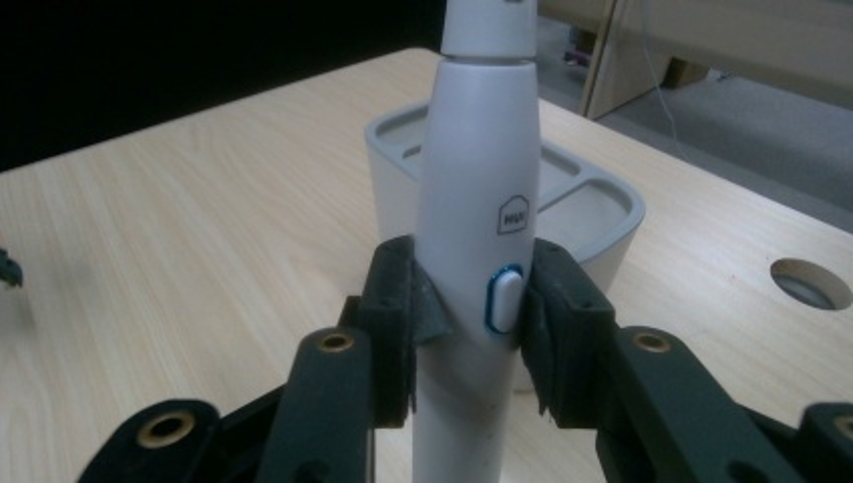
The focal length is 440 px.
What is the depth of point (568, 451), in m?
0.227
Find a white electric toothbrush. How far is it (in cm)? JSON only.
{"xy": [481, 145], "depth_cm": 7.7}
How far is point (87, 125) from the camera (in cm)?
59.7
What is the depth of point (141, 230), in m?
0.355
